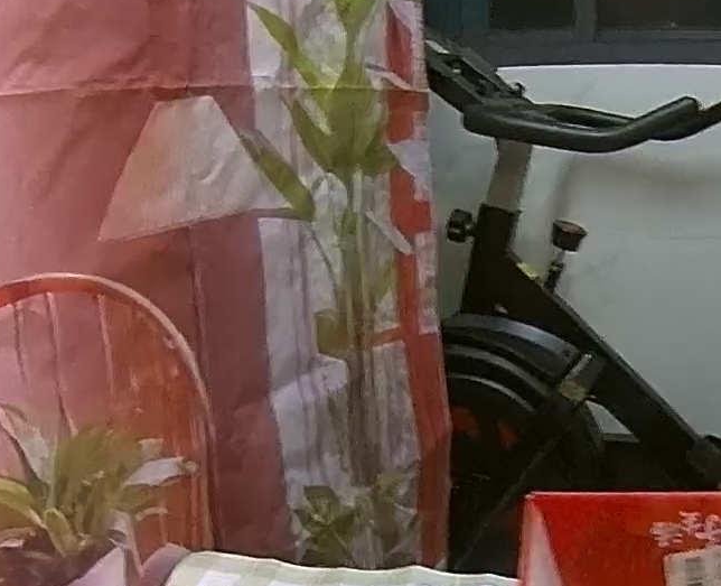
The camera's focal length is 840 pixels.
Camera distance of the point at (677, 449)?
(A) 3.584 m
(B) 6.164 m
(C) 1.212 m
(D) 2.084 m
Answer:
C
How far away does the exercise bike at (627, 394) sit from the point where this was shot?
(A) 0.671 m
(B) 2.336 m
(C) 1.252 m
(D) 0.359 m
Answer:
C
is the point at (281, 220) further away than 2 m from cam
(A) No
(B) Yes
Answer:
A
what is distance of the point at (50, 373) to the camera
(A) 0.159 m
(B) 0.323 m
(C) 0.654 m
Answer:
C
